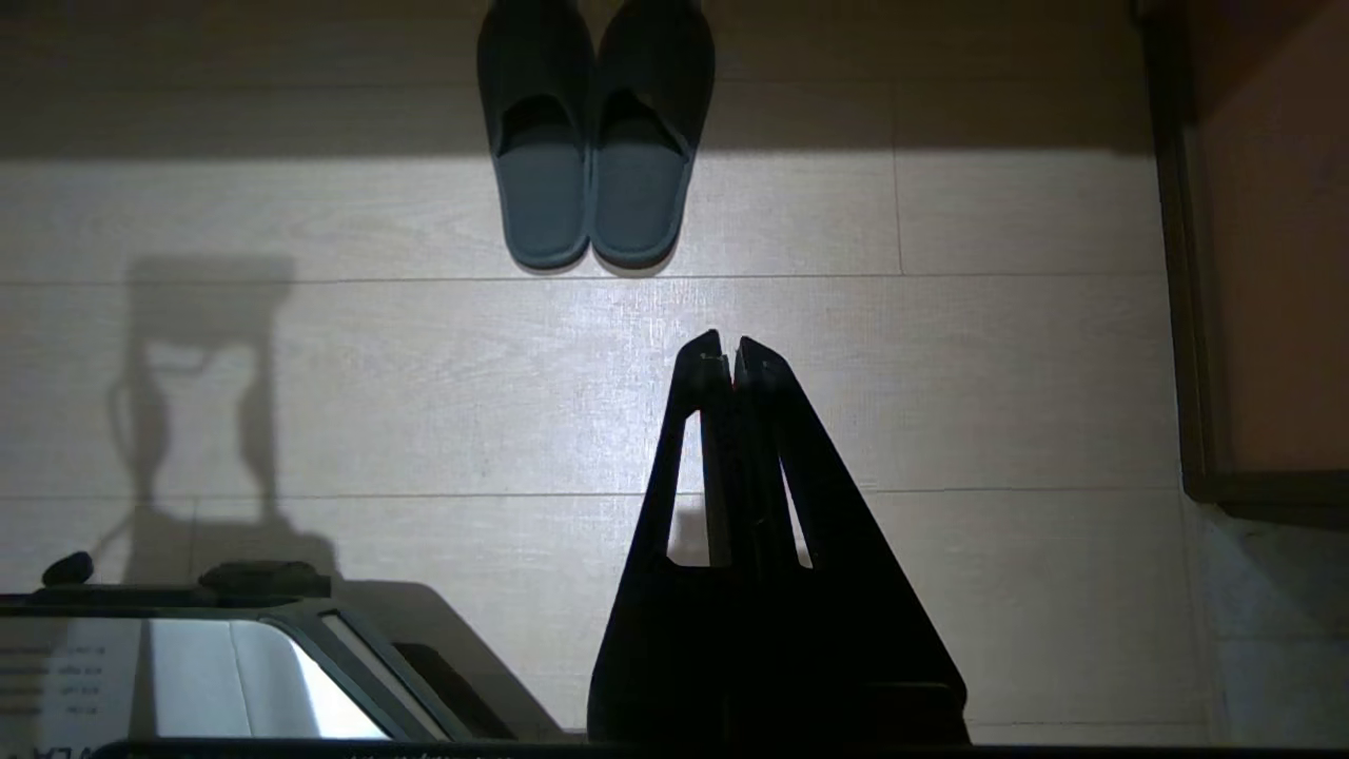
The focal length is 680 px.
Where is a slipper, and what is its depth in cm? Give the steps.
Pixel: (658, 54)
Edge pixels: (590, 121), (698, 141)
Apparent span = √((698 - 590)² + (141 - 121)²) = 110 px
True span ≈ 10.1 cm
Distance from the camera = focal length · true span / apparent span = 680 · 10.1 / 110 = 62.4 cm
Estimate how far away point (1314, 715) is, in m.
0.575
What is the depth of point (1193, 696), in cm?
57.6
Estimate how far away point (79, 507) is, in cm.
59.6
